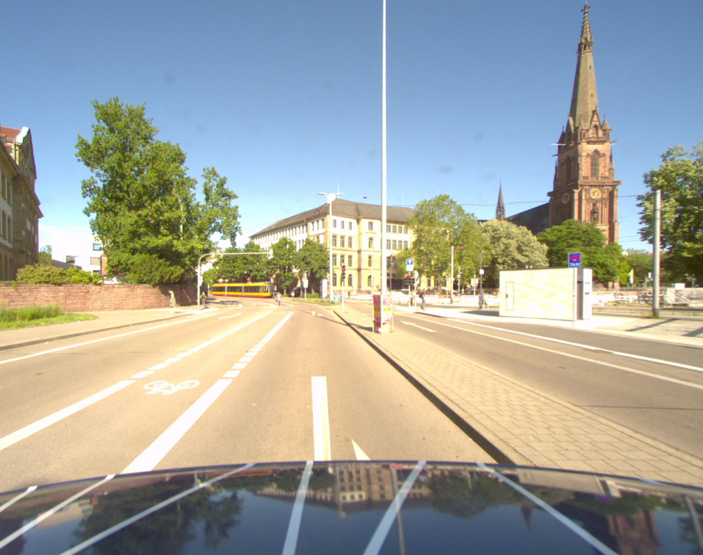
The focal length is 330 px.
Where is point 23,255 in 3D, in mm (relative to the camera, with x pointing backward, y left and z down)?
(-35447, 39663, -2733)

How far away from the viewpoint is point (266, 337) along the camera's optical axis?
39.7 ft

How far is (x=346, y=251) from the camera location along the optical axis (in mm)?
80062

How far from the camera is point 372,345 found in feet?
30.6

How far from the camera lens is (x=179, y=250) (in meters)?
29.0

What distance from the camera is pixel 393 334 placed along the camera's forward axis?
11505 millimetres

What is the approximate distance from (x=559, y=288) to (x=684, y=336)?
561 cm

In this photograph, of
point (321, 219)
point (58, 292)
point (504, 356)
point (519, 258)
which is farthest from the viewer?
point (321, 219)

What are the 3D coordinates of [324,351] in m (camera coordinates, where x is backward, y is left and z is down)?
(-9.10, 0.80, 2.07)

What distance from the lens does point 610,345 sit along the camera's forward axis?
37.0 feet

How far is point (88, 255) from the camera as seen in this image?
70.2 meters

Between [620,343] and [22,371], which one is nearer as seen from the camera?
[22,371]

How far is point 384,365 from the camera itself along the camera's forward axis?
23.9 ft

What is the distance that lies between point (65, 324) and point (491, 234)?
227 feet

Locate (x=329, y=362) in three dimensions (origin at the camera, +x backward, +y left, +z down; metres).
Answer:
(-7.72, 0.58, 2.00)

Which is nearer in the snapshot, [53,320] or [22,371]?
[22,371]

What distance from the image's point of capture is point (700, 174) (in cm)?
4925

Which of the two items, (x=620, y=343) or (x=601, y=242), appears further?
(x=601, y=242)

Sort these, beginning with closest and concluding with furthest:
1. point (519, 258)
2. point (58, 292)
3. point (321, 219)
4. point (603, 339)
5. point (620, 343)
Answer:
point (620, 343)
point (603, 339)
point (58, 292)
point (519, 258)
point (321, 219)

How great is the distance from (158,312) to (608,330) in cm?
2862

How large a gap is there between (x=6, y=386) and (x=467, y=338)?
12465 millimetres

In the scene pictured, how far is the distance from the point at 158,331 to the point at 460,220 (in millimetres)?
60368

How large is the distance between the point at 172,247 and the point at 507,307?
27499 mm
